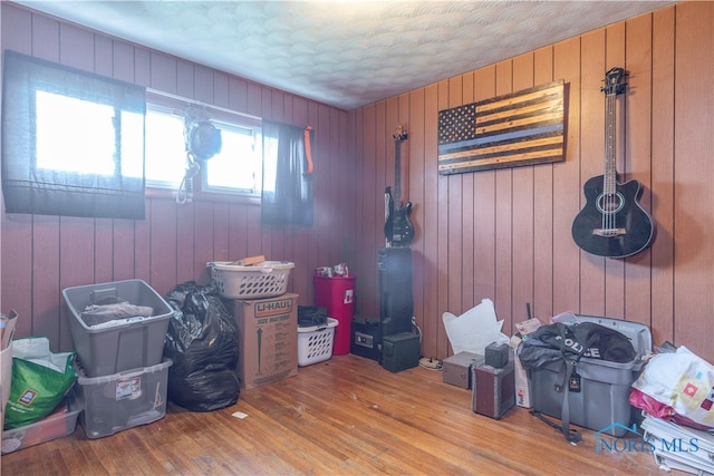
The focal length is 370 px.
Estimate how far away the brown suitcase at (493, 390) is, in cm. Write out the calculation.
Opposite edges: (493, 367), (493, 419)
Real size: about 31.0 cm
Size in pixels = 419 - 367 = 52 px
Depth = focal length * real size / size in pixels = 370 * 31.0 / 52 = 220.6 cm
